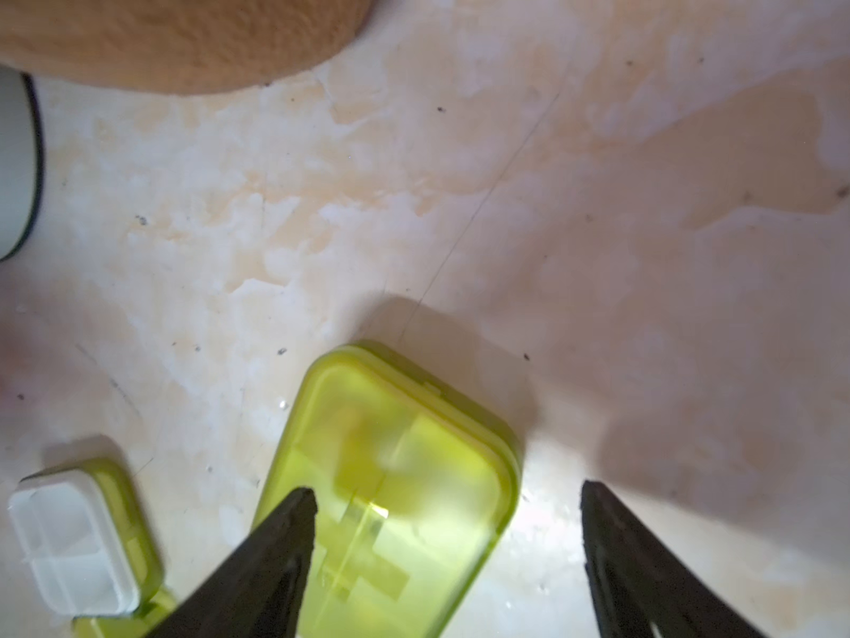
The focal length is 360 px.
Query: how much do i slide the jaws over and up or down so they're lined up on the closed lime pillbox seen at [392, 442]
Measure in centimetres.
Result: 1.4 cm to the left, 1.5 cm up
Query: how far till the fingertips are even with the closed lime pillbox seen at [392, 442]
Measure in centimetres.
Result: approximately 0.9 cm
